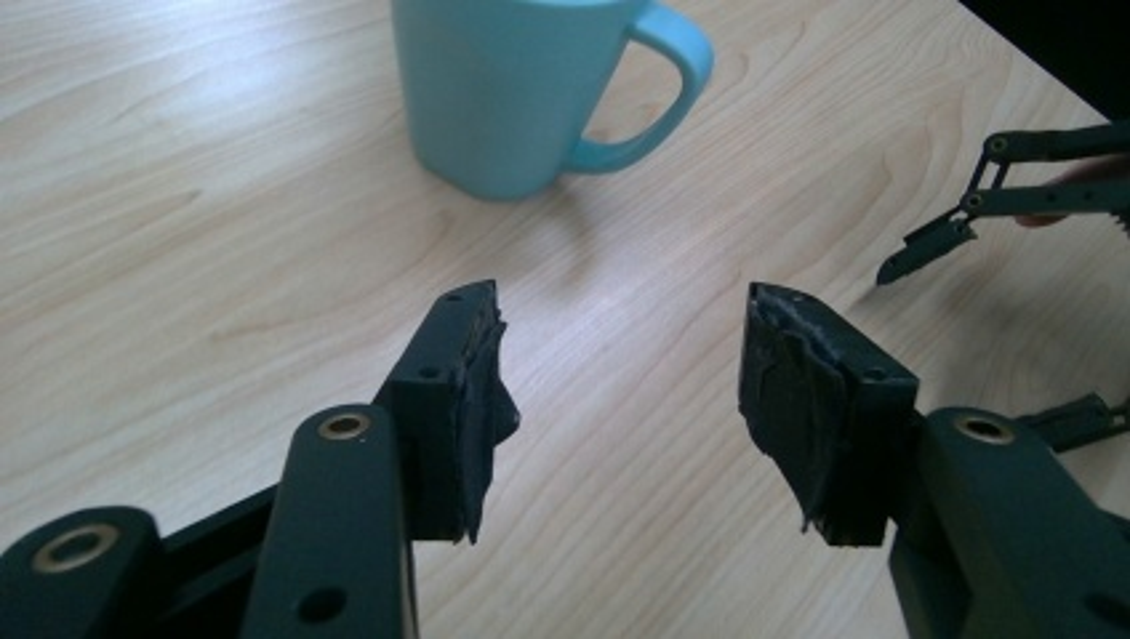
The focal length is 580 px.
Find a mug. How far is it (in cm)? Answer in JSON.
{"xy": [515, 91], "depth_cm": 19.3}
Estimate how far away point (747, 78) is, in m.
0.327
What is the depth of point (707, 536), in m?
0.205
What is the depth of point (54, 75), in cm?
22.8
